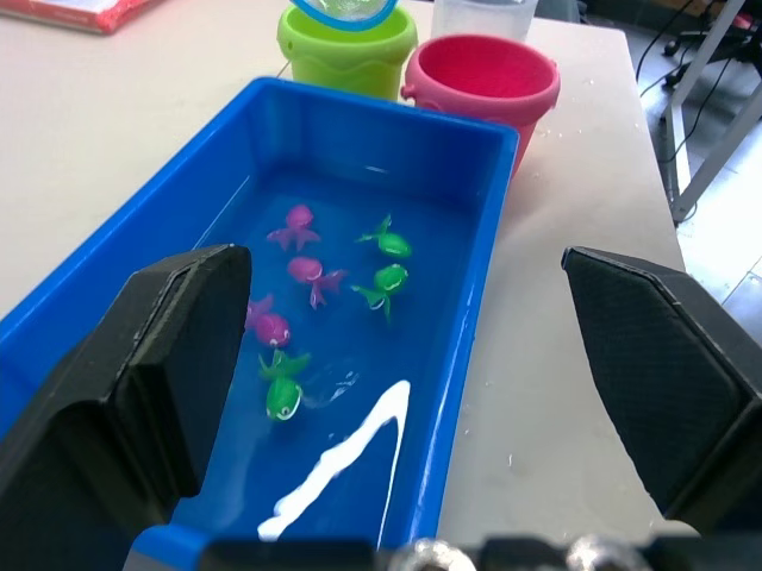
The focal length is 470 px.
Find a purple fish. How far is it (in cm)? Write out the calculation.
Position in the image: (270, 327)
Endpoints: (254, 330), (280, 316)
Apparent size = sqrt((280 - 254)**2 + (330 - 316)**2) = 30 px
Physical size ~ 1.7 cm
Distance = focal length * physical size / apparent size = 470 * 1.7 / 30 = 26.6 cm
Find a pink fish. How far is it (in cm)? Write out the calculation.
Position in the image: (298, 231)
Endpoints: (283, 248), (312, 216)
Apparent size = sqrt((312 - 283)**2 + (248 - 216)**2) = 43 px
Physical size ~ 3.2 cm
Distance = focal length * physical size / apparent size = 470 * 3.2 / 43 = 35.0 cm
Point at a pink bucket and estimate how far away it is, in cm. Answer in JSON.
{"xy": [488, 77], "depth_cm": 38.7}
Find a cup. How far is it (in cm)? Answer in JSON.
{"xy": [358, 62], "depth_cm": 35.7}
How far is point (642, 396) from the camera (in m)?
0.07
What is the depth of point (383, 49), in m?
0.35
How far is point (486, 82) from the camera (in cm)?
38.9
